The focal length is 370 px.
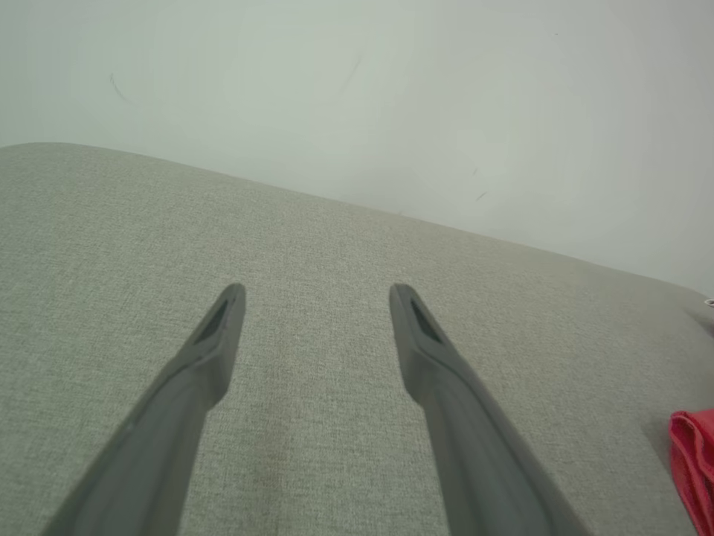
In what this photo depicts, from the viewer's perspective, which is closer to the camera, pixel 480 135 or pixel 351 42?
pixel 351 42

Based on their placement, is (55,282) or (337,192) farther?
(337,192)

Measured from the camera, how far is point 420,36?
466mm

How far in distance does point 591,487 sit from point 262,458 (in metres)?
0.191

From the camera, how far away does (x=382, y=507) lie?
6.94 inches

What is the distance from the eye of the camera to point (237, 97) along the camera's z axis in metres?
0.480

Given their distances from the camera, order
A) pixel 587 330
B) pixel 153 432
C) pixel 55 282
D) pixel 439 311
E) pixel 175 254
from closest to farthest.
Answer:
pixel 153 432 → pixel 55 282 → pixel 175 254 → pixel 439 311 → pixel 587 330

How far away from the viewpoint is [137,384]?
17.5cm

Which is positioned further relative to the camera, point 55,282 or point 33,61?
point 33,61

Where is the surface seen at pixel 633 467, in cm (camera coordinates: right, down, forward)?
(17.3, 12.6, 24.6)

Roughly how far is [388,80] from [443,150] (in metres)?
0.136

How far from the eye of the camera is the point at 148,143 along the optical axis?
50.1cm

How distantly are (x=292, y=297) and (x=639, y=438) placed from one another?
0.256 meters

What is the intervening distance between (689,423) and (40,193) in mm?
506

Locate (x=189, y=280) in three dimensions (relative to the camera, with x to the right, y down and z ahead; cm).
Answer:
(-11.4, 0.8, 23.6)

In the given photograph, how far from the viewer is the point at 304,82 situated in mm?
480

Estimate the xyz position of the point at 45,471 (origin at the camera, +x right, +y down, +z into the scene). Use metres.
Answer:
(-0.133, 0.088, 0.139)

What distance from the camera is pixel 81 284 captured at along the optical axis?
0.207 metres

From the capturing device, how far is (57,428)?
15.1cm

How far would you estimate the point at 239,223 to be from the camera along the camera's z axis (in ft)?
1.011

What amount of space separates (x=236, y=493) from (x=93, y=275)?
161mm

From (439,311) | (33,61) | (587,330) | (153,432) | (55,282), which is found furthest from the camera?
(33,61)

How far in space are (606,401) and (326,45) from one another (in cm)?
47.5
